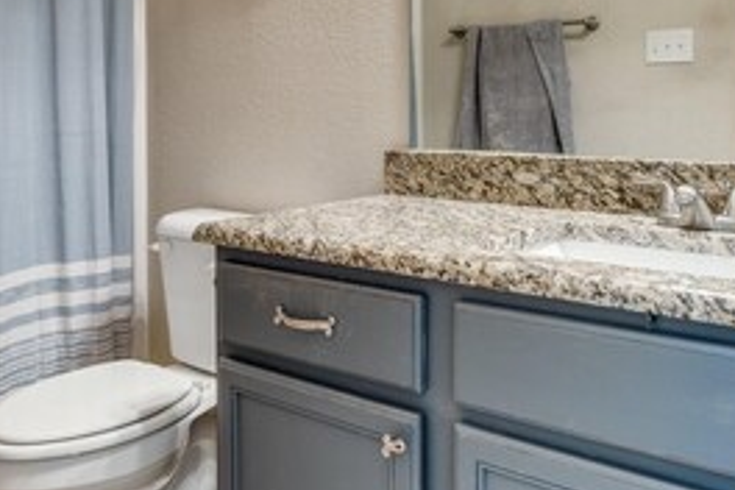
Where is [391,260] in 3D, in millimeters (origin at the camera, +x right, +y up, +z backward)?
(33, -14, -1123)

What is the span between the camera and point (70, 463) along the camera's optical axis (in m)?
1.56

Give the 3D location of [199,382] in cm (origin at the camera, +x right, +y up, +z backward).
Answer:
(-38, -30, -189)

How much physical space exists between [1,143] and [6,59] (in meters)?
0.21

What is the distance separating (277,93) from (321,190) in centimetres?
28

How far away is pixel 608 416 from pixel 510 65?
82cm

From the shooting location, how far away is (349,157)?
1.86 metres

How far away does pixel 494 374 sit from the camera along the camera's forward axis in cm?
109

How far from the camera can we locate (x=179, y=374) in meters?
1.89

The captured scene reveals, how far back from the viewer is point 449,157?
5.47 feet

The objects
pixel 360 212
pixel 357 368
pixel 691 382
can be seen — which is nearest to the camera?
pixel 691 382

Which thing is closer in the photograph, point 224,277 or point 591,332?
point 591,332

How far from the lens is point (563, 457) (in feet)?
3.45

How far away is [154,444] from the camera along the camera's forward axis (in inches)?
66.0

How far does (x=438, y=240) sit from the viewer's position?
47.2 inches

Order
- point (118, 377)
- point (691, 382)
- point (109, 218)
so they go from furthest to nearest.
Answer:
1. point (109, 218)
2. point (118, 377)
3. point (691, 382)

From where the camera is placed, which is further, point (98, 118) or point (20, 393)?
point (98, 118)

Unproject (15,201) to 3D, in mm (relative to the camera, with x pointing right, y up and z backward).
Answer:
(-882, 120, -2002)

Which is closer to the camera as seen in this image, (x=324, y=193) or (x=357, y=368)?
(x=357, y=368)

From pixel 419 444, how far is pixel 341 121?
894 mm

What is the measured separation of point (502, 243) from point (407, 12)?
27.7 inches

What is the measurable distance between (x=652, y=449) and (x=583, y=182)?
65 centimetres

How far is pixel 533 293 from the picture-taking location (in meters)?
1.01
